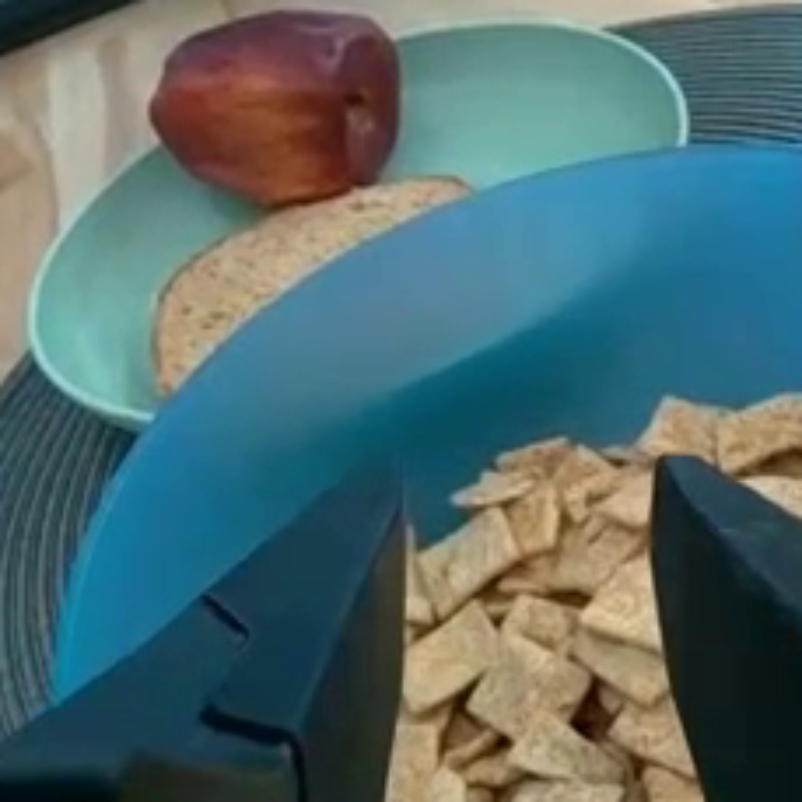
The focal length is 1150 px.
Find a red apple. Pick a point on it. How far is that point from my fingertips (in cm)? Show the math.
Where the fingertips would meet: at (557, 524), depth ~ 10.9 cm
Red apple: at (278, 89), depth ~ 34.4 cm
Ahead = object depth - fingertip depth = 34.4 - 10.9 = 23.5 cm
Right of the fingertips ~ -6.1 cm
Down from the fingertips ~ -9.0 cm
Total distance = sqrt(ahead**2 + right**2 + down**2) = sqrt(23.5**2 + (-6.1)**2 + (-9.0)**2) = 25.9 cm
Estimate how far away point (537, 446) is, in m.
0.242
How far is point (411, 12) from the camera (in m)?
0.517
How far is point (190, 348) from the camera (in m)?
0.313
